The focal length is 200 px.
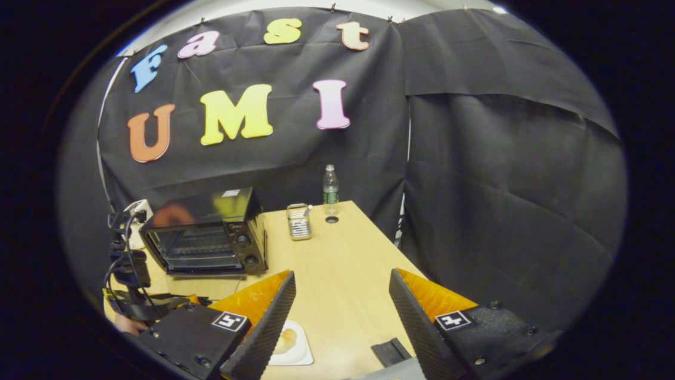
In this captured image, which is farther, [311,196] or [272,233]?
[311,196]

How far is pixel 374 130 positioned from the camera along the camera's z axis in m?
1.007

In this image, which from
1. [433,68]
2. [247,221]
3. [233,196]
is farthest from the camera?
[433,68]

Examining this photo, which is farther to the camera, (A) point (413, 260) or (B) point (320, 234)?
(A) point (413, 260)

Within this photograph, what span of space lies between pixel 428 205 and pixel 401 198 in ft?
0.786

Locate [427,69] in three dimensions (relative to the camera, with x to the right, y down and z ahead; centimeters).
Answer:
(48.9, -76.7, 77.1)

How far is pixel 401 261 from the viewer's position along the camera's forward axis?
1.561 ft

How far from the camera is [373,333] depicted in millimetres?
268

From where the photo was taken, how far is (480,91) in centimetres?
54.2

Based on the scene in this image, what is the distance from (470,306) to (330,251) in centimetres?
50.0

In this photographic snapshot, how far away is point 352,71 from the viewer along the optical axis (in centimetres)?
85.6

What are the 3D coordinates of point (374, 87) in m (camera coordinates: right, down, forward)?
(0.202, -0.654, 0.928)

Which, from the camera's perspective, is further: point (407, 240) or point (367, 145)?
point (407, 240)

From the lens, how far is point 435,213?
93.1 centimetres

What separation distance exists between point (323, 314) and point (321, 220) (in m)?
0.433

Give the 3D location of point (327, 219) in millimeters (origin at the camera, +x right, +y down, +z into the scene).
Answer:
(-38, 125, 728)

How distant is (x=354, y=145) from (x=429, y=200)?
528 millimetres

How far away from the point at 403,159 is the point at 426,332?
114.4 cm

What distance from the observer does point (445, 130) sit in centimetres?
79.6

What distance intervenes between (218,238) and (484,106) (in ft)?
3.810

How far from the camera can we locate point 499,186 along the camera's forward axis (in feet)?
1.854

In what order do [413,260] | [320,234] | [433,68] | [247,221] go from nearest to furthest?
[247,221]
[320,234]
[433,68]
[413,260]

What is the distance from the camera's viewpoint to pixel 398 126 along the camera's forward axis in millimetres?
1023
